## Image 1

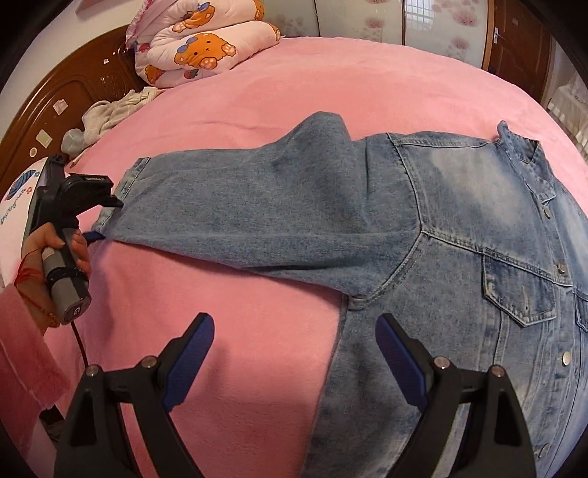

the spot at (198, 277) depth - 19cm.
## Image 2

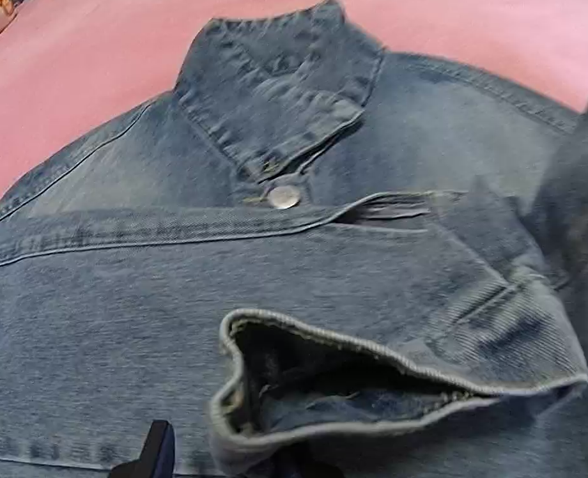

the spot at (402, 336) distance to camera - 15cm.
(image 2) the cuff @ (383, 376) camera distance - 12cm.
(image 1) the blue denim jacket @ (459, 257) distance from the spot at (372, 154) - 15cm.
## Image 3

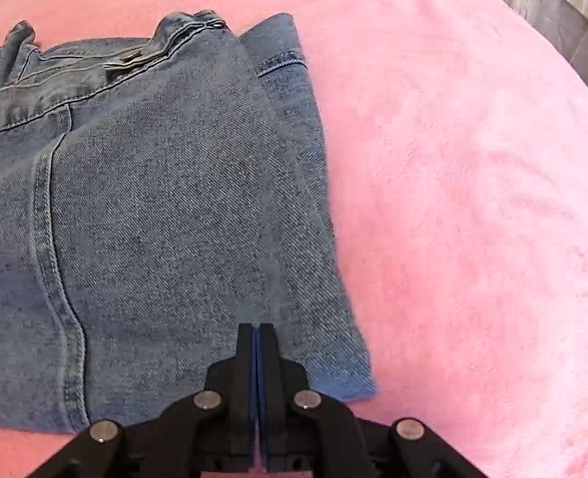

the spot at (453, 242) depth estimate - 13cm.
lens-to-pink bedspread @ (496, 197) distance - 14cm.
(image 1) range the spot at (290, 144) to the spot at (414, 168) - 14cm.
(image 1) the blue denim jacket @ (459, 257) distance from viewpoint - 15cm.
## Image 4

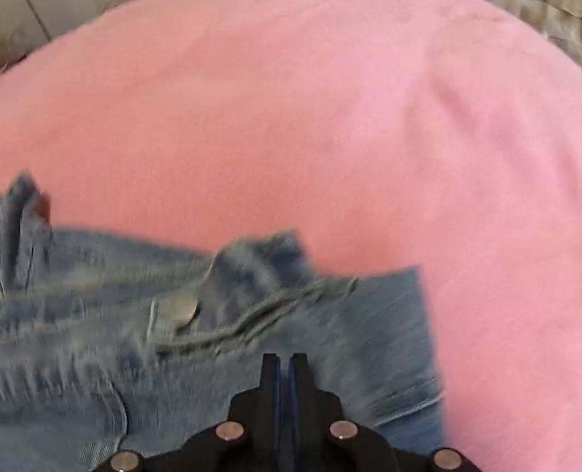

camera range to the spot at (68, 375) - 14cm.
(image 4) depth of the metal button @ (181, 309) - 15cm.
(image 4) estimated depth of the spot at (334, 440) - 7cm.
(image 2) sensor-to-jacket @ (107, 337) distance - 17cm.
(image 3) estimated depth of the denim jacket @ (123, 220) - 13cm.
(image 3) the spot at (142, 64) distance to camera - 18cm.
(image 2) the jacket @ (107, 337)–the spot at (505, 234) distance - 20cm.
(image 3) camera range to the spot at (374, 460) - 6cm.
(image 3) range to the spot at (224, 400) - 8cm.
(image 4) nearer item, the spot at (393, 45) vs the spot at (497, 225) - The spot at (497, 225).
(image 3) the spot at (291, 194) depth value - 13cm.
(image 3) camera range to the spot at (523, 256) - 12cm.
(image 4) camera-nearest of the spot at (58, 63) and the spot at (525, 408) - The spot at (525, 408).
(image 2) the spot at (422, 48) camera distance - 28cm.
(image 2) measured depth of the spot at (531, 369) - 12cm.
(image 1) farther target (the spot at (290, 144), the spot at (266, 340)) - The spot at (290, 144).
